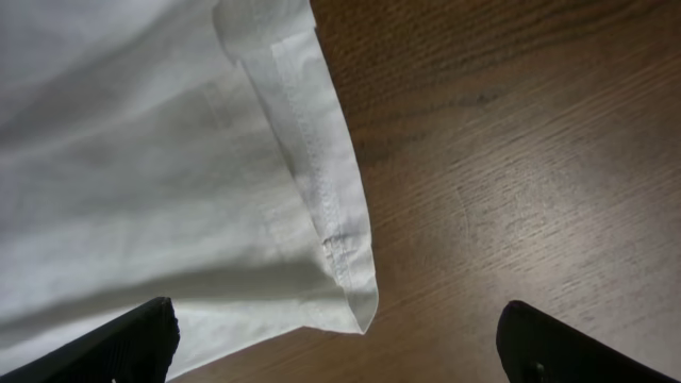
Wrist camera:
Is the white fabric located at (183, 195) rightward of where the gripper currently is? No.
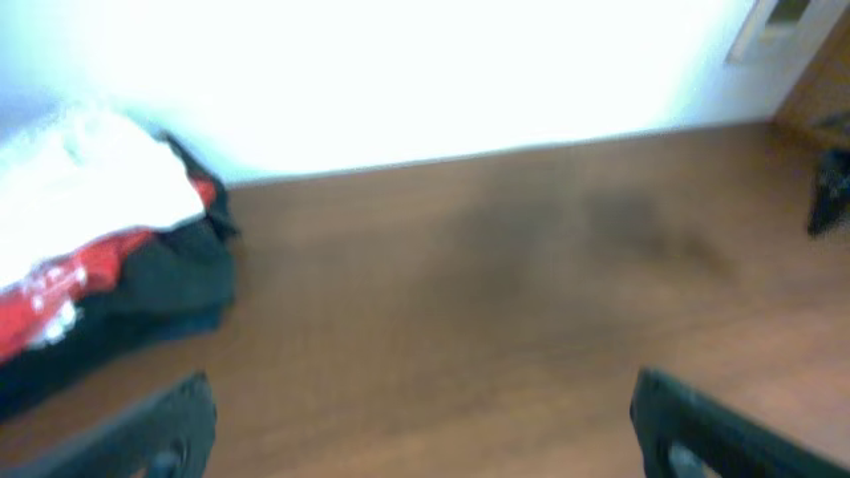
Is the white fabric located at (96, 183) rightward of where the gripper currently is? No.
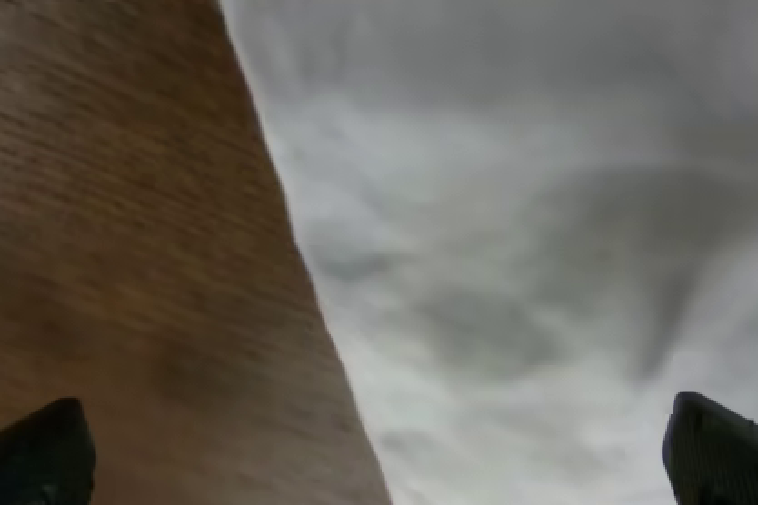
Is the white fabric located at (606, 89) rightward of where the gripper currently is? Yes.
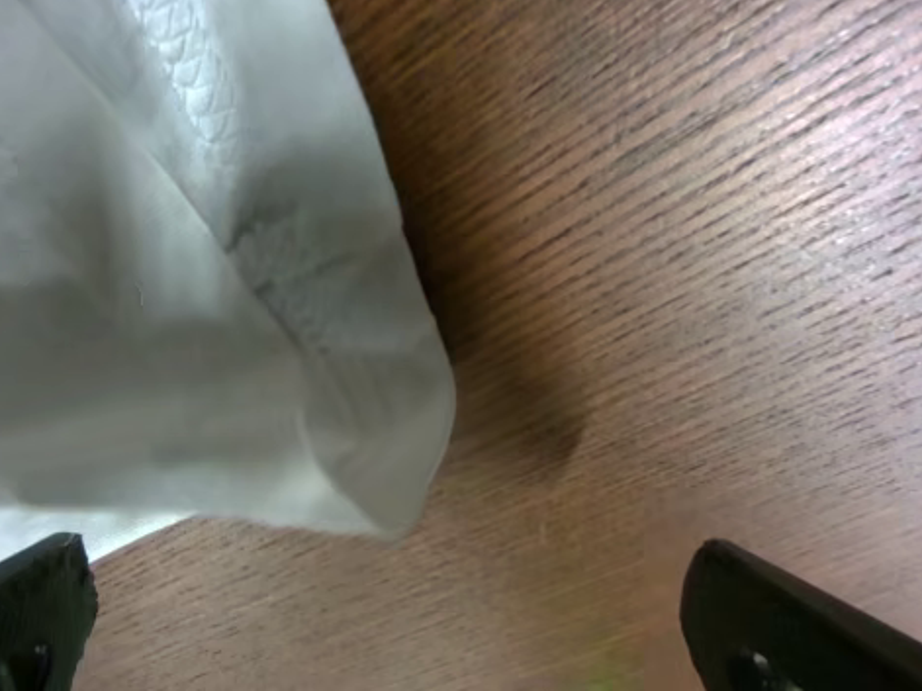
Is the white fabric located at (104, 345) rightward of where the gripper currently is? No.
